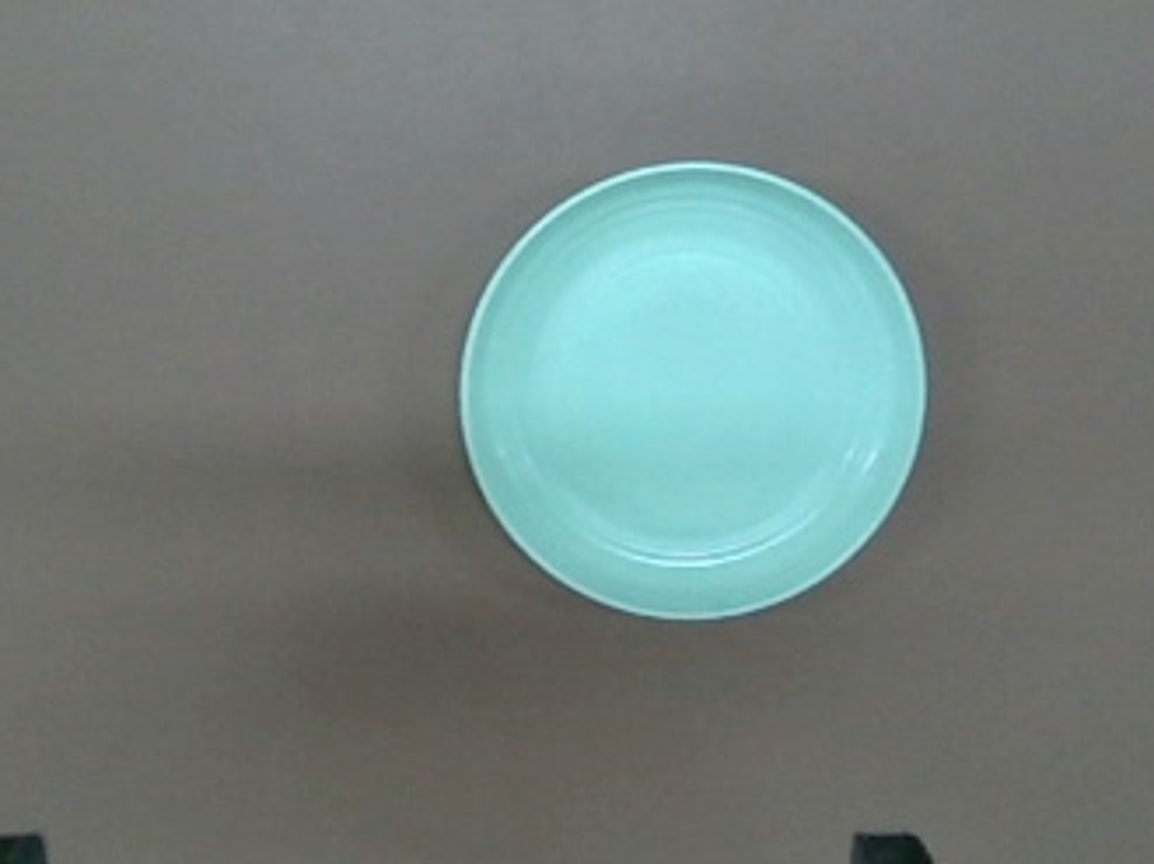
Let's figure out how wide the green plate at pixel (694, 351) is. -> 19.7 centimeters.
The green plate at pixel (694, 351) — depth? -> 59.5 centimeters.
